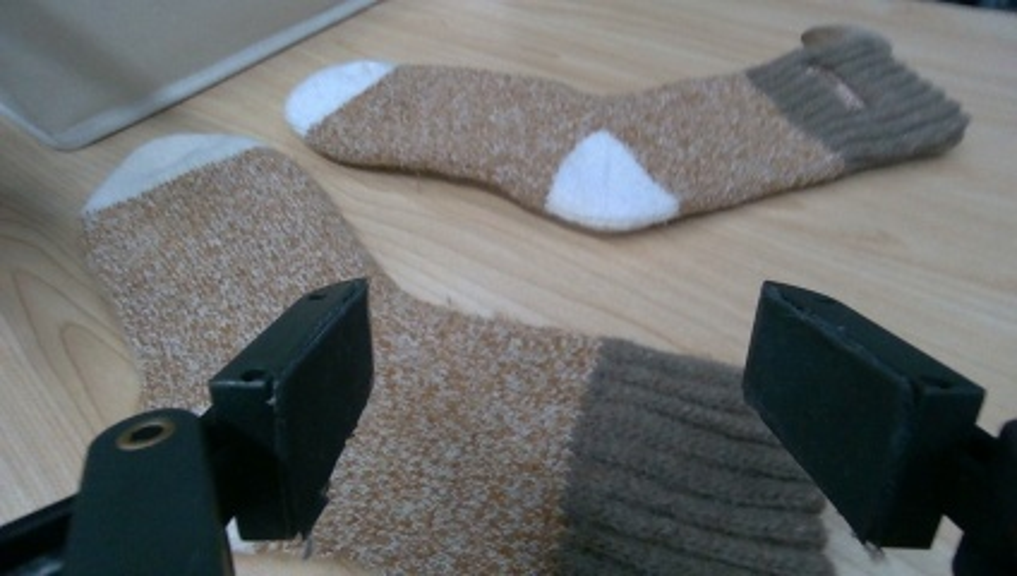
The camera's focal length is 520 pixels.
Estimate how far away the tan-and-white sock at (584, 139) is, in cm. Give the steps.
Physical size ≈ 28.4 cm
Endpoints: (335, 158), (959, 112)
Size in pixels = sqrt((959 - 335)^2 + (158 - 112)^2) = 626 px
Depth = focal length * physical size / size in pixels = 520 * 28.4 / 626 = 23.6 cm
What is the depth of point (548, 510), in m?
0.14
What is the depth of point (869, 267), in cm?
19.9
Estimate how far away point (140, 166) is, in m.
0.25
